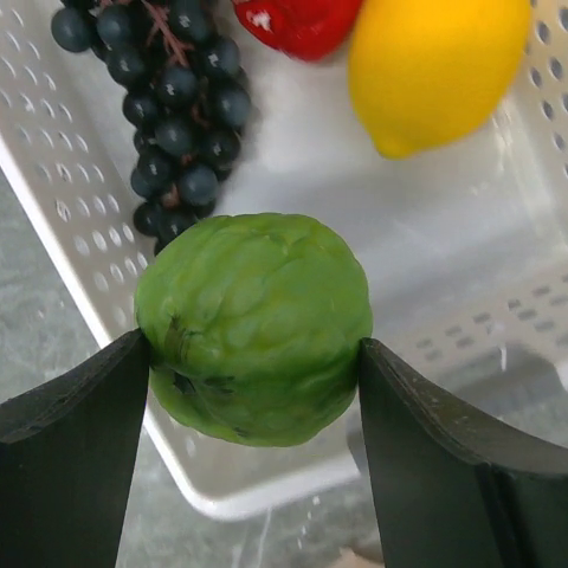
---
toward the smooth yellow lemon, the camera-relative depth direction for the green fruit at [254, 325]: farther
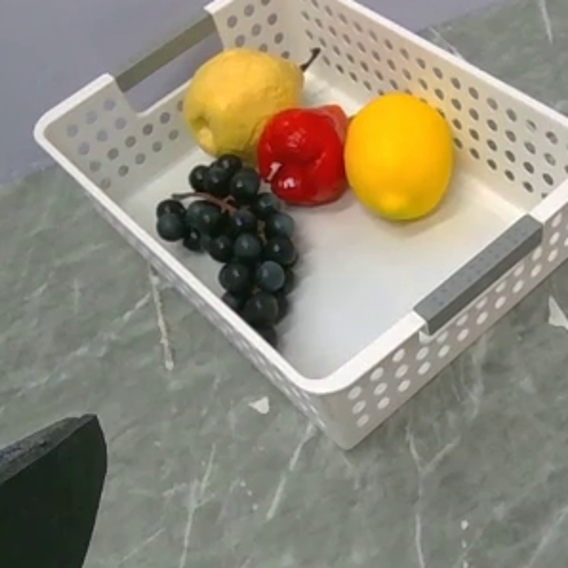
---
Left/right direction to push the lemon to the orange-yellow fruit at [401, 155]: right.
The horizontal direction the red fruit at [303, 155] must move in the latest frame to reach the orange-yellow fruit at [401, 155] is right.
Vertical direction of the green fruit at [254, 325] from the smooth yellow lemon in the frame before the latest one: down
